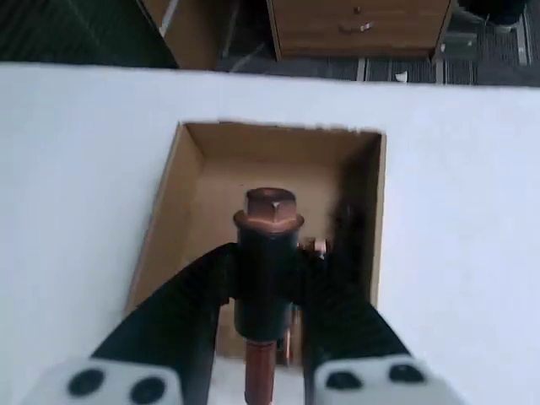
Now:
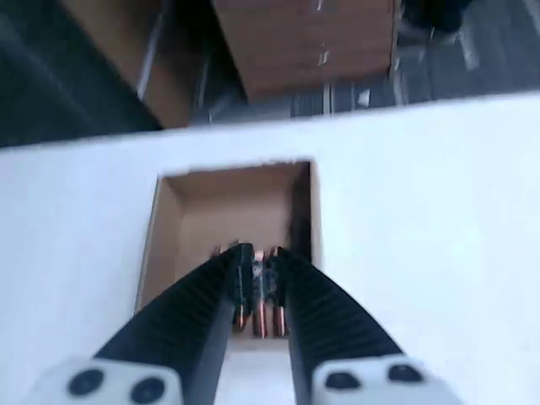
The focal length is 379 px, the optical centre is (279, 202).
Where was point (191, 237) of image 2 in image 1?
[208, 204]
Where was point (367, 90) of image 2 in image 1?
[405, 72]
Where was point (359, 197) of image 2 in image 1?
[427, 190]
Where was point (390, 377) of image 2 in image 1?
on the gripper
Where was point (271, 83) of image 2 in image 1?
[304, 43]
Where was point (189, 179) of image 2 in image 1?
[216, 130]
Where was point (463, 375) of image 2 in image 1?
out of view
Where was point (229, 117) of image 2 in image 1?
[253, 74]
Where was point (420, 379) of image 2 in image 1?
on the gripper
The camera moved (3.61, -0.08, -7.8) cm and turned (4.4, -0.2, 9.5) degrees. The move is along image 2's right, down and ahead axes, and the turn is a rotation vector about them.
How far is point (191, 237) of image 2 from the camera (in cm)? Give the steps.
In image 1: (208, 204)
Lens distortion: small
Corrected for the turn = (208, 204) rotated by (-4.4, 0.2, -9.5) degrees = (213, 245)
Parallax in x = 213 - 191 = 22 px
Pixels from centre = 213 - 279 = -66 px
Depth = (focal length * move right - pixels from centre * move ahead) / parallax = (379 * 3.61 - (-66) * (-7.8)) / 22 = (1368.19 - 514.8) / 22 = 853.39 / 22 = 38.8 cm
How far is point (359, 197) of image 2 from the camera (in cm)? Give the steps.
In image 1: (427, 190)
Lens distortion: small
Corrected for the turn = (427, 190) rotated by (-4.4, 0.2, -9.5) degrees = (427, 195)
Parallax in x = 427 - 359 = 68 px
Pixels from centre = 427 - 279 = 148 px
Depth = (focal length * move right - pixels from centre * move ahead) / parallax = (379 * 3.61 - 148 * (-7.8)) / 68 = (1368.19 - (-1154.4)) / 68 = 2522.59 / 68 = 37.1 cm
